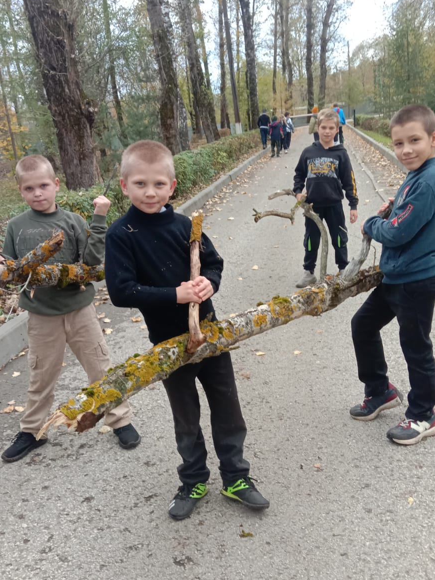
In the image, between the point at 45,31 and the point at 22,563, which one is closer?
the point at 22,563

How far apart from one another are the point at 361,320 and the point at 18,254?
7.27 feet

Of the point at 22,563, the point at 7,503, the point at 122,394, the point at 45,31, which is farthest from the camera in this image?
the point at 45,31

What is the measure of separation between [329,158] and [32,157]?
3.28m

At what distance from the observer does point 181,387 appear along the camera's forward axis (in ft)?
8.25

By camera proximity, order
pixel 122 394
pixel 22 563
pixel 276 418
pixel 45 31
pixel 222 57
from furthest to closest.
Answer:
pixel 222 57 → pixel 45 31 → pixel 276 418 → pixel 22 563 → pixel 122 394

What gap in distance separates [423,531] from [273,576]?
0.77m

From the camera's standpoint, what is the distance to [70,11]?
1488cm

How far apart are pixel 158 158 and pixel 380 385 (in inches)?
84.1

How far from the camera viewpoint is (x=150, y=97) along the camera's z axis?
19.5 metres

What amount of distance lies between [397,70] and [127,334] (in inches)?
997

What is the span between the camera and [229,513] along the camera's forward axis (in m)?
2.65

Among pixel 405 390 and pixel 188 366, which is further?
pixel 405 390

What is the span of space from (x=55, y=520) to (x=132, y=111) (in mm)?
19127

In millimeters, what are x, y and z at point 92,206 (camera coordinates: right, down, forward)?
(-1742, -1163, 6848)

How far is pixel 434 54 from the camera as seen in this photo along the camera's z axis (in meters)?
22.9

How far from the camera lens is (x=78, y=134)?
816 centimetres

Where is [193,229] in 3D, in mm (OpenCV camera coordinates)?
(-113, -284, 2314)

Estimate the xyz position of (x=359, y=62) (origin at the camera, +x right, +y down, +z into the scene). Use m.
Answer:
(18.88, -30.29, 65.87)

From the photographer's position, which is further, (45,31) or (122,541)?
(45,31)

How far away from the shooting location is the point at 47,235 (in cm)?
305

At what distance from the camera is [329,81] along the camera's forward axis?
224 ft

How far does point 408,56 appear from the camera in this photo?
24277mm
